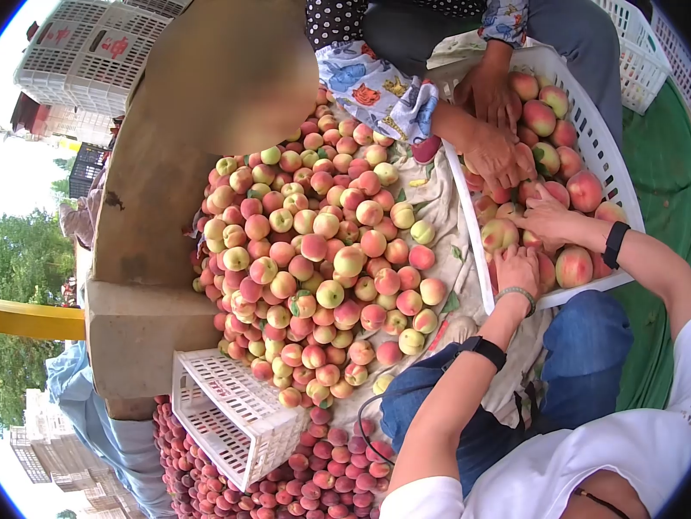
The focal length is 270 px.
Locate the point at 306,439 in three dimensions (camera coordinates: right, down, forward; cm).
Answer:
(-13.8, 65.7, 80.0)

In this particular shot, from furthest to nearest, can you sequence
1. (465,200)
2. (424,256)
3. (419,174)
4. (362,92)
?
1. (419,174)
2. (424,256)
3. (465,200)
4. (362,92)

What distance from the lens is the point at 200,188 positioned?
101.5cm

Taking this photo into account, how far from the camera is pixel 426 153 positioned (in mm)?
734

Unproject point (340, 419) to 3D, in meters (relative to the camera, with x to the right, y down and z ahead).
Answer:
(-0.014, 0.567, 0.823)

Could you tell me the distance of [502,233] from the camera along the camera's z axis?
414 millimetres

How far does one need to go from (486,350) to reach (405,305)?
39.3cm

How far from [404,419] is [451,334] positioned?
0.411 metres

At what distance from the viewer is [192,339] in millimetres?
930

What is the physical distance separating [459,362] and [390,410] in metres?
0.117

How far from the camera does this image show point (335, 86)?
334mm

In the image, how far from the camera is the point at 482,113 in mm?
398

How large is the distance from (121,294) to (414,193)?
116.4 centimetres

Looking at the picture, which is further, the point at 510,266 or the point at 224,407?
the point at 224,407

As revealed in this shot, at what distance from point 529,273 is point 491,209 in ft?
0.754

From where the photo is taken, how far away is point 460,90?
427 mm

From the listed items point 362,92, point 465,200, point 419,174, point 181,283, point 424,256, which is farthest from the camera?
point 181,283

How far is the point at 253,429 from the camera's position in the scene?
25.09 inches

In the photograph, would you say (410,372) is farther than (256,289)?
No

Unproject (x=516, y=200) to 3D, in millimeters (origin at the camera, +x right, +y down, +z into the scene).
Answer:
(346, -118, 446)

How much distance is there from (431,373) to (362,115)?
41.0cm

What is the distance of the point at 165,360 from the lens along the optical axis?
2.656 ft

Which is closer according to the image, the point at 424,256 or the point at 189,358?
the point at 424,256
